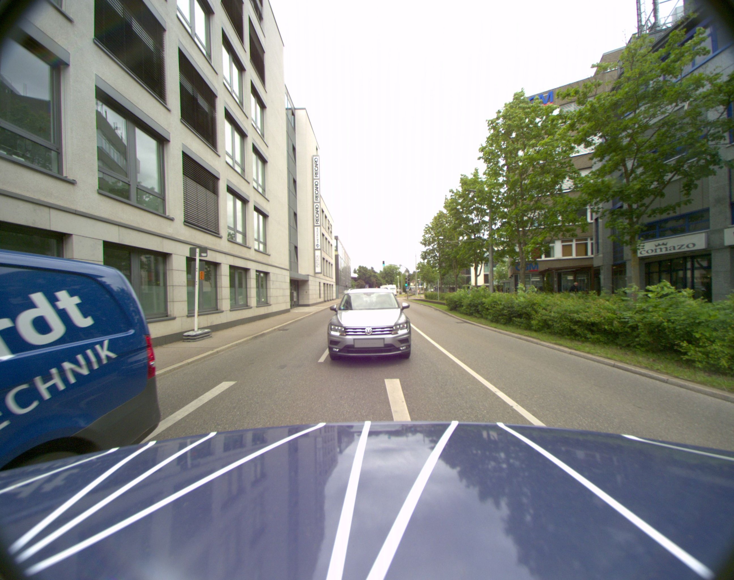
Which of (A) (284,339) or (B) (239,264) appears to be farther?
(B) (239,264)

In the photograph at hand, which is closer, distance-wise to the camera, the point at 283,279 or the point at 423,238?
the point at 283,279

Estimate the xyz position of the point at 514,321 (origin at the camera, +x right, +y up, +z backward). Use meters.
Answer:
(5.85, -1.13, -10.30)

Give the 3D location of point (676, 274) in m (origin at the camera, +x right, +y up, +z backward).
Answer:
(21.52, 1.29, -18.03)

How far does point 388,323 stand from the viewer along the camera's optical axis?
5380mm

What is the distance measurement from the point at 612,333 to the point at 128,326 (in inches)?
336

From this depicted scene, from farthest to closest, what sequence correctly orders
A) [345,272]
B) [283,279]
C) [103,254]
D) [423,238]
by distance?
[345,272]
[423,238]
[283,279]
[103,254]

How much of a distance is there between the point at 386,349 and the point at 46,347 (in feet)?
13.9

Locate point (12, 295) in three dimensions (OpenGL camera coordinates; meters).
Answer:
(-2.07, -0.01, -1.50)

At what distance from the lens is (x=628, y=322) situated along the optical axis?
5.53m

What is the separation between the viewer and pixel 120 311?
2166mm

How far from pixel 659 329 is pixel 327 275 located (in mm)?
35107

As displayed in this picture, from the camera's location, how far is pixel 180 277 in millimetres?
8409

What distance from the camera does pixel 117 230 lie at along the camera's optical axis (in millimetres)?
6300

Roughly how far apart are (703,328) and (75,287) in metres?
8.23

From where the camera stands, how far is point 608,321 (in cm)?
580

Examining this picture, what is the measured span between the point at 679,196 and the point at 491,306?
11486 mm

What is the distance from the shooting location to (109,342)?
6.52 feet

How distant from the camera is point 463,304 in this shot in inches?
580

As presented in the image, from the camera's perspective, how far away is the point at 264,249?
16.1 m

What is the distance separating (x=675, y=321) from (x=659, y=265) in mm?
18261

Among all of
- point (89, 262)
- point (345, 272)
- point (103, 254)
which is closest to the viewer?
point (89, 262)

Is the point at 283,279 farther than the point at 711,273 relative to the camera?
Yes
